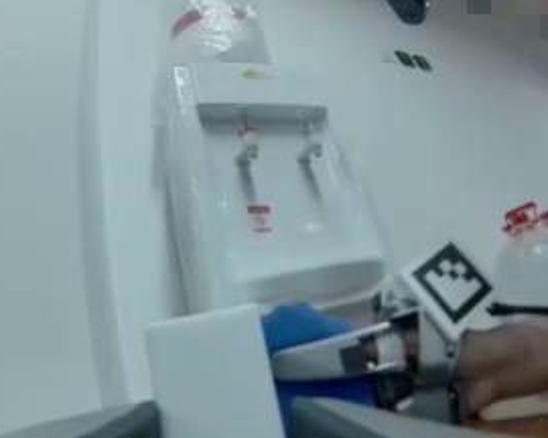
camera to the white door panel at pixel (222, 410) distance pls 86 mm
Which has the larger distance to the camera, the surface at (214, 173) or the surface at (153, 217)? The surface at (153, 217)
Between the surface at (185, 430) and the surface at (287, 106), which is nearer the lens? The surface at (185, 430)
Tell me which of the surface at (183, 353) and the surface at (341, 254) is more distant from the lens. The surface at (341, 254)
